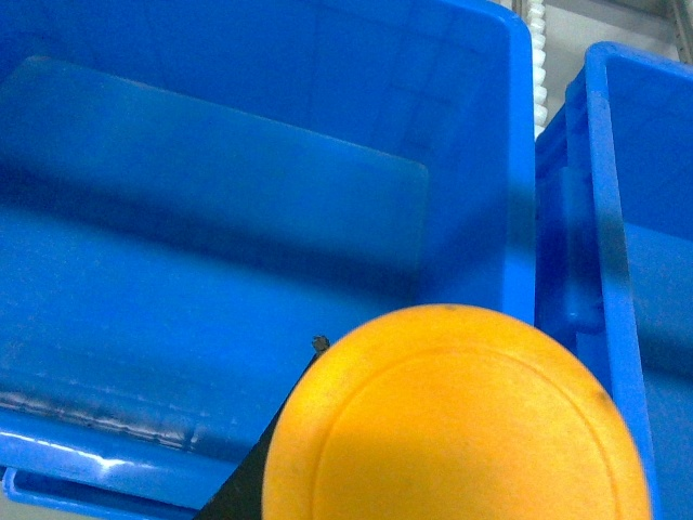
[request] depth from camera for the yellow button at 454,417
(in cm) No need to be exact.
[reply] about 7 centimetres
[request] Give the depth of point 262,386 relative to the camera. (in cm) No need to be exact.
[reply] about 31 centimetres
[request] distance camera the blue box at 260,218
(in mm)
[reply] about 375 millimetres
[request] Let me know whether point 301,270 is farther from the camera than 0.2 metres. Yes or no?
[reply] yes
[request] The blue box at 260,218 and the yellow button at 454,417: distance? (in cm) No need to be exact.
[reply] about 33 centimetres
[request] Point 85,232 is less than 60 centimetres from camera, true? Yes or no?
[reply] yes
